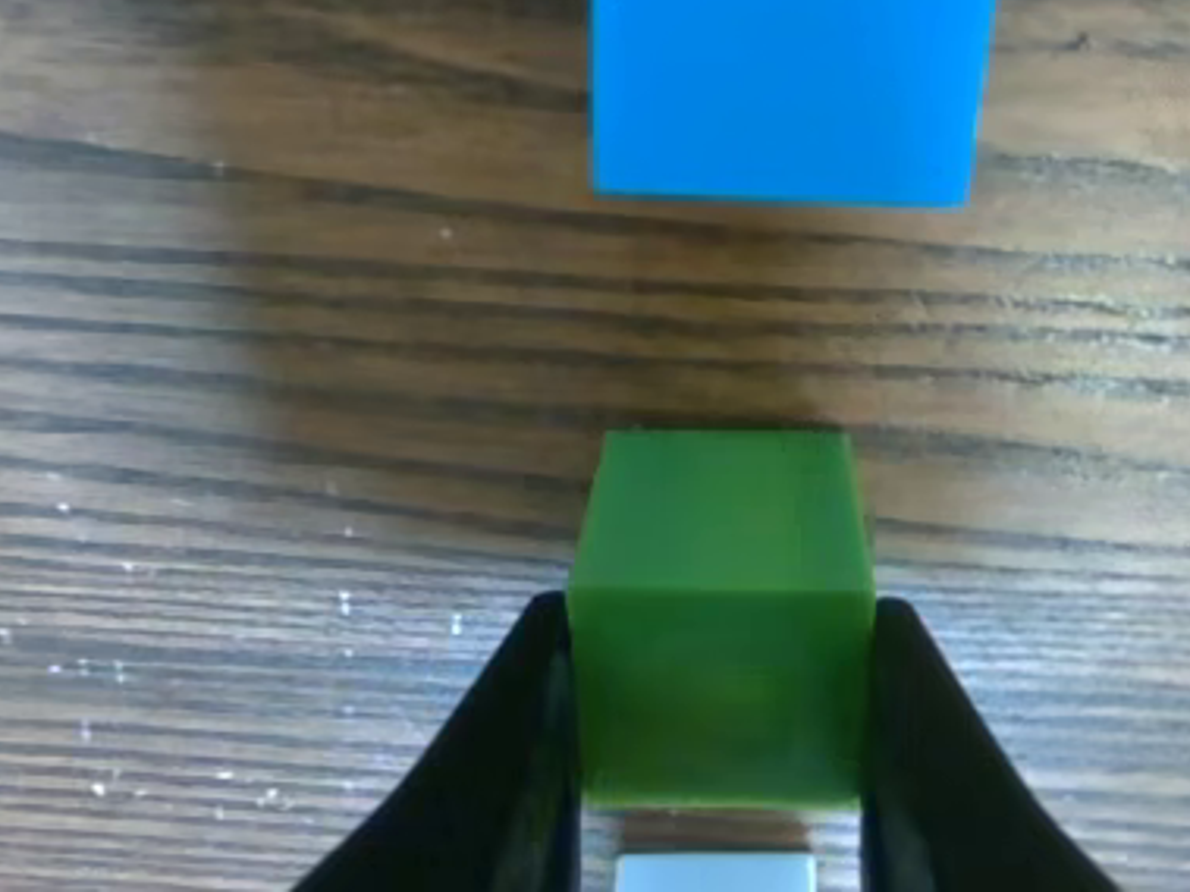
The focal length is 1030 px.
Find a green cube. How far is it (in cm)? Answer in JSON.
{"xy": [720, 573], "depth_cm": 8.8}
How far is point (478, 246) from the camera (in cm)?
10.1
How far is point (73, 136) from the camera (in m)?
0.097
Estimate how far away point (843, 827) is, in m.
0.065
